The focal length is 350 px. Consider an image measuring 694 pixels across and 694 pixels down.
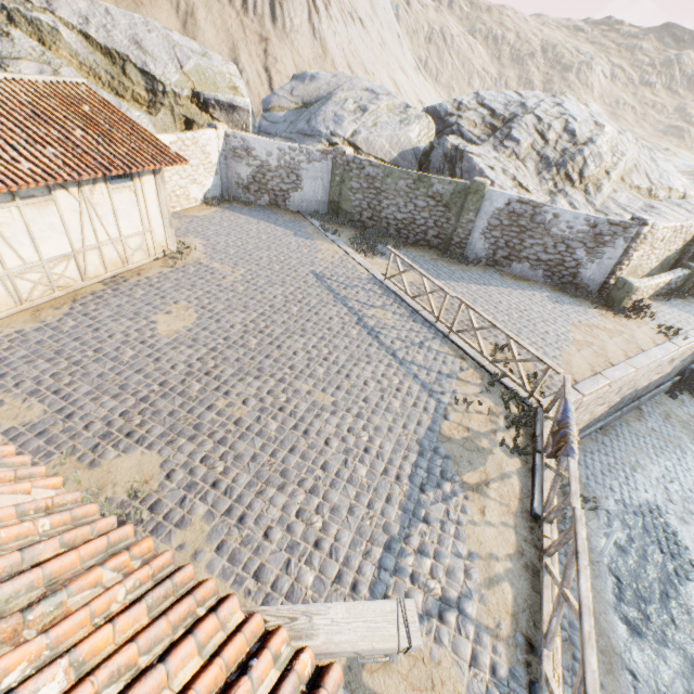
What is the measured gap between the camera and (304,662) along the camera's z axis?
203 cm

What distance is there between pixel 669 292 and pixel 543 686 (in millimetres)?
17732

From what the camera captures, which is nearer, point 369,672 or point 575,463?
point 369,672

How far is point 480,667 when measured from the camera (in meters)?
4.50

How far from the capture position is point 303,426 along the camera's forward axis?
7.14 meters

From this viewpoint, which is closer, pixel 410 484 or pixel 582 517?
pixel 582 517

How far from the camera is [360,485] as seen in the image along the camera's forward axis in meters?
6.29

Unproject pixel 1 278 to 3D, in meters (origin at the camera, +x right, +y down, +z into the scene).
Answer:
(-8.09, -1.61, 8.13)

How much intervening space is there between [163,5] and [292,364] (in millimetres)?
39524

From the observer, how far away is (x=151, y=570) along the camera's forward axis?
7.18 feet

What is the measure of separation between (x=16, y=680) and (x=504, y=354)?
10.7m

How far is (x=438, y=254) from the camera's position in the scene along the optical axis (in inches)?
613

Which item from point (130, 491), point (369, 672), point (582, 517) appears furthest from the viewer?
point (130, 491)

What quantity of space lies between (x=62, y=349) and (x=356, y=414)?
684cm

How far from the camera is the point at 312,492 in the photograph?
6047 millimetres

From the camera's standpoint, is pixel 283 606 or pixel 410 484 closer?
pixel 283 606

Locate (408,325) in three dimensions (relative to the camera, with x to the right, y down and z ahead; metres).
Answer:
(1.89, -0.65, 10.72)

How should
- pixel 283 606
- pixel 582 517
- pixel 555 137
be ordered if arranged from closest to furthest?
pixel 283 606
pixel 582 517
pixel 555 137

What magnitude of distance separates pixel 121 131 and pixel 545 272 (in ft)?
52.1

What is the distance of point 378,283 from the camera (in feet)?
41.7

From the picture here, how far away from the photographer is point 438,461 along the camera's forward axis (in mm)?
6930

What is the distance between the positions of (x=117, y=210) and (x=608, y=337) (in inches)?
634

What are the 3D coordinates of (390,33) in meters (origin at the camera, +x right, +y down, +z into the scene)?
(7.92, -56.63, 62.59)
